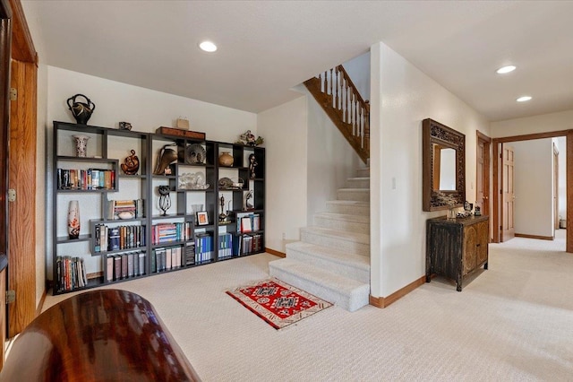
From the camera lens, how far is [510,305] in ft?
8.51

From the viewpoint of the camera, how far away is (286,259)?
354cm

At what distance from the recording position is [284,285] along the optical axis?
10.2 ft

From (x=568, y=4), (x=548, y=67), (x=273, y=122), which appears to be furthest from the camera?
(x=273, y=122)

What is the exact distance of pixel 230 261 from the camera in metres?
4.09

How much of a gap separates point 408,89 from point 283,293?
251 cm

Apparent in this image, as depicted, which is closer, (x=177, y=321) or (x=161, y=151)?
(x=177, y=321)

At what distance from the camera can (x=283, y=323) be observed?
2.26 metres

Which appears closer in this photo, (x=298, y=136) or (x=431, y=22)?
(x=431, y=22)

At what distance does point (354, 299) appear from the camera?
2492 millimetres

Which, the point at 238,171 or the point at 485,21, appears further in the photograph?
the point at 238,171

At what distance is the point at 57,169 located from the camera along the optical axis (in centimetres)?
289

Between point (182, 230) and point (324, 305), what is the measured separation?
215 centimetres

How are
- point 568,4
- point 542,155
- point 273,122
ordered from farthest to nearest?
point 542,155, point 273,122, point 568,4

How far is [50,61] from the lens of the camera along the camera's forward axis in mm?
2895

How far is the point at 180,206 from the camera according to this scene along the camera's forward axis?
390 centimetres

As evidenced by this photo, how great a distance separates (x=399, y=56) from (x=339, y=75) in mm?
1991

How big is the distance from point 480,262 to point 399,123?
82.8 inches

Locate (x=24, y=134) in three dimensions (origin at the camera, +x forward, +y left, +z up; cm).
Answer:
(210, 198, 43)

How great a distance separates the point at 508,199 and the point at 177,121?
6.66m

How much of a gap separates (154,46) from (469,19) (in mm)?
2687

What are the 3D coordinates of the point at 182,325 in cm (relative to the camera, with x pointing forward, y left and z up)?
(222, 83, -108)

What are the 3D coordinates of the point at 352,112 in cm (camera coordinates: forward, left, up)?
(471, -111, 133)
